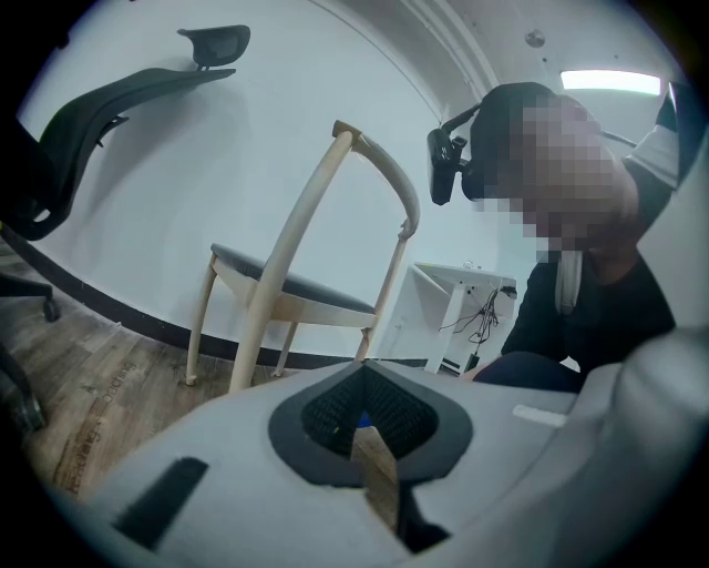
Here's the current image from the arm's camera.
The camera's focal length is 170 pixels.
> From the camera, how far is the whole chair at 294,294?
Roughly 22.9 cm
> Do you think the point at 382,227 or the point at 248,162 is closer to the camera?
The point at 248,162
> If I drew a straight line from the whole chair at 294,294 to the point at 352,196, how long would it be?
Roughly 68.3 cm
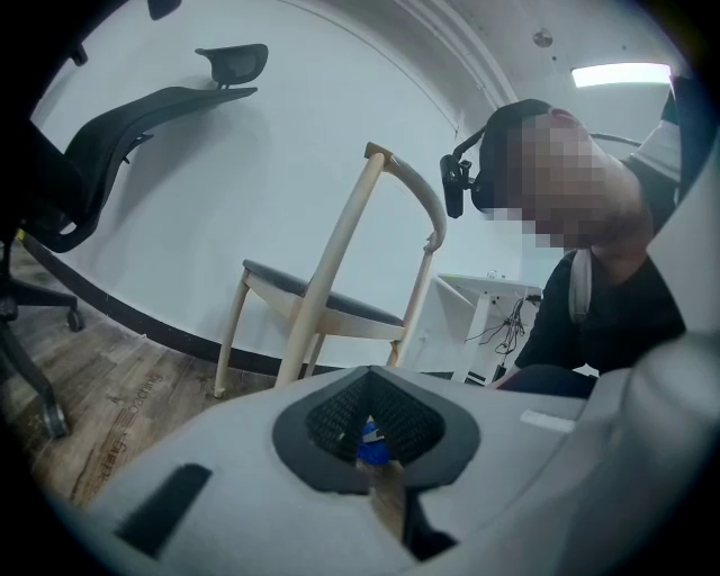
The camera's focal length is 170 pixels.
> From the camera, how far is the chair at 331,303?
Roughly 24.5 cm
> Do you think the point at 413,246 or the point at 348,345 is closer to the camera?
The point at 348,345
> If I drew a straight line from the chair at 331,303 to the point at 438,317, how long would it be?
Roughly 107.5 cm
